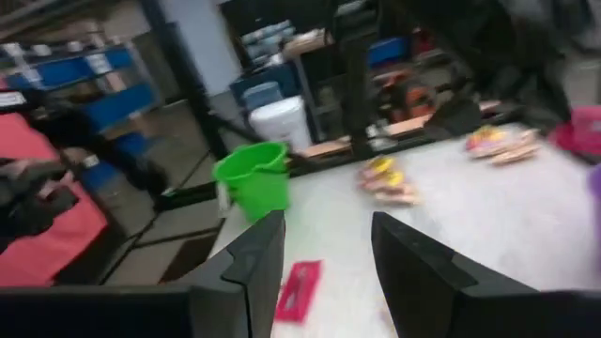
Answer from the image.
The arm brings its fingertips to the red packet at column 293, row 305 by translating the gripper 24 mm left, 289 mm down and 257 mm forward.
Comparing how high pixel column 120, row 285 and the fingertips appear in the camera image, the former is lower.
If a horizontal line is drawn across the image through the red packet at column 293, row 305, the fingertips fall above it.
